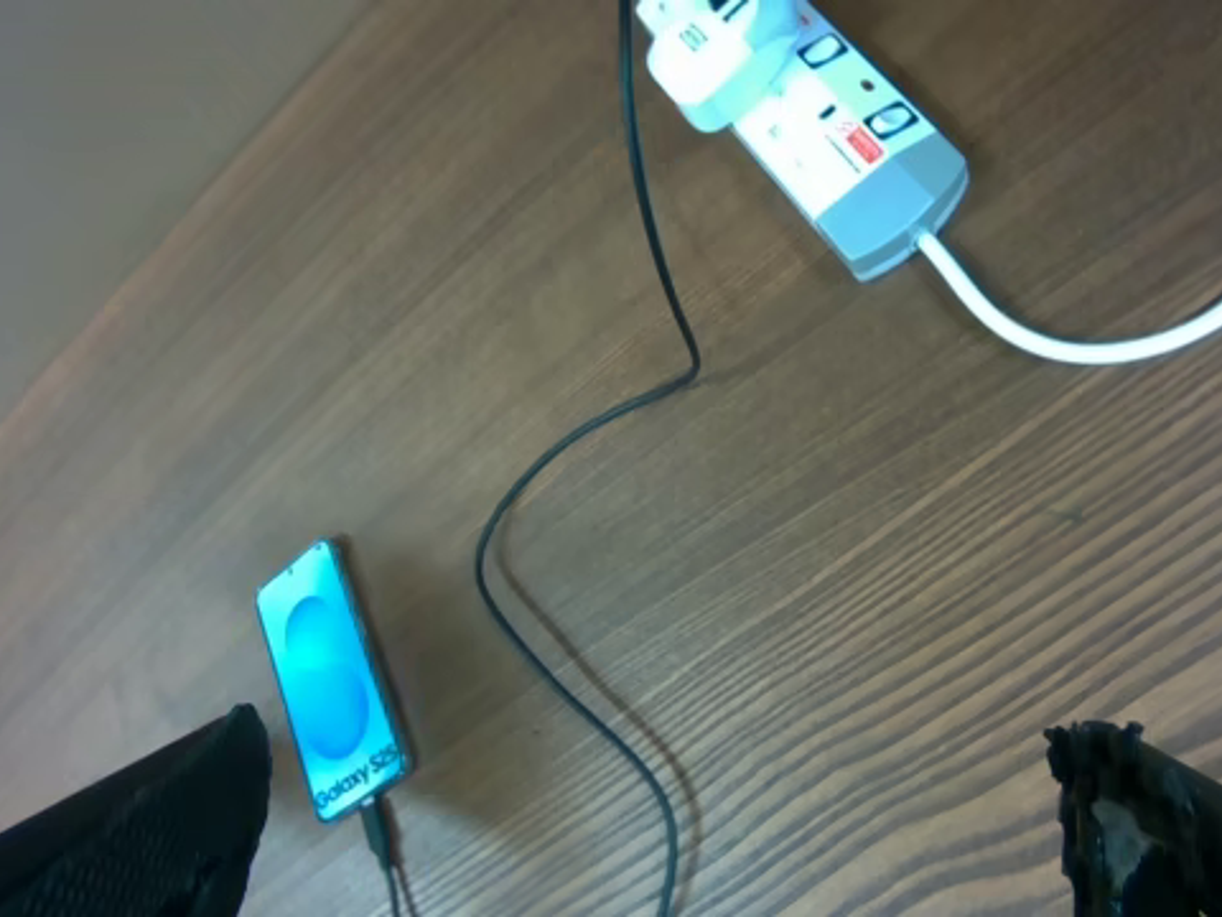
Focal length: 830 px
Please estimate the real-world length of the phone @ 332,686, taking its longest visible dimension. -> 5.6 inches
